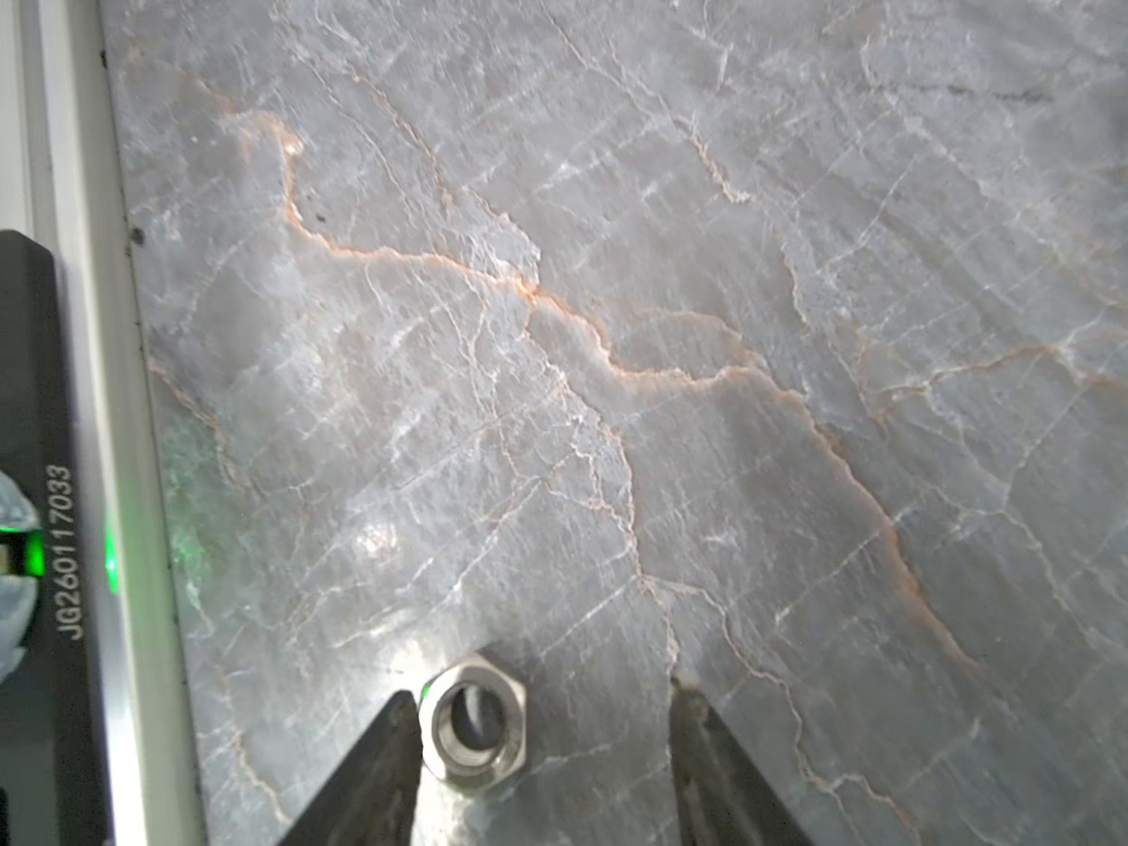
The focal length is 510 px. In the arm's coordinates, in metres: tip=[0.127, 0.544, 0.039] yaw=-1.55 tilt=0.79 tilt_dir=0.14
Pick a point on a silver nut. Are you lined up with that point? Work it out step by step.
Silver nut: at (471, 756)
Going straight down, the gripper lands at: (549, 696)
Error right in the image ≈ -0.018 m
Error up in the image ≈ -0.012 m
Image right, in the arm's axes = (cos(yaw), sin(yaw)) = (cos(-1.55), sin(-1.55)) = (0.021, -1.000)
Image up, in the arm's axes = (-sin(yaw), cos(yaw)) = (1.000, 0.021)
Move = error right × image right + error up × image up = -0.018 × (0.021, -1.000) + (-0.012) × (1.000, 0.021) = (-0.012, 0.018) m
New position = tip + move = (0.127, 0.544) + (-0.012, 0.018) = (0.115, 0.562) m
Distance to move = √((-0.012)² + 0.018²) = 0.022 m
Lined up (within 0.02 m)? 0.022 ≥ 0.02, so no
